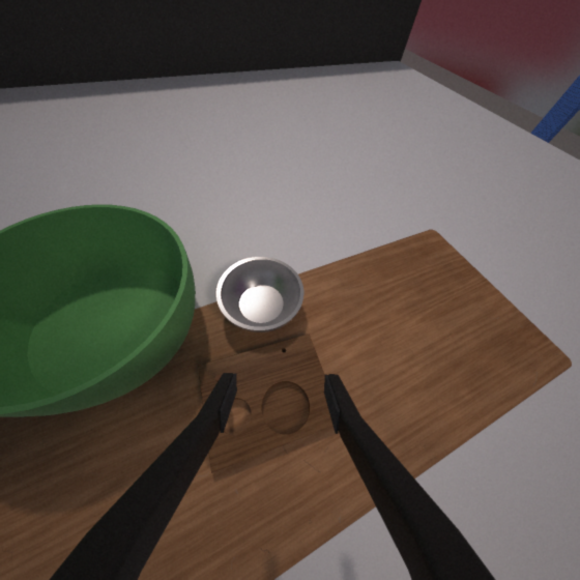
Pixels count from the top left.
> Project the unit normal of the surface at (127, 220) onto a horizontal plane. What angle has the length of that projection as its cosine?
3 deg
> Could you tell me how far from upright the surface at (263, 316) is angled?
89 deg
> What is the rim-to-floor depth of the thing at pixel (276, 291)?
0.028m
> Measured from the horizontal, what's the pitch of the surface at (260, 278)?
45 deg
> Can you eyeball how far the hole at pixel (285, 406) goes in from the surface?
0.007m
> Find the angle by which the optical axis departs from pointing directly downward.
33 deg
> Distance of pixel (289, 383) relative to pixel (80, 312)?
0.231m
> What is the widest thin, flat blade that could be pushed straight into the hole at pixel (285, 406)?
0.043m
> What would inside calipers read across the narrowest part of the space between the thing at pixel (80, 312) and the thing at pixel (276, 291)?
0.020m
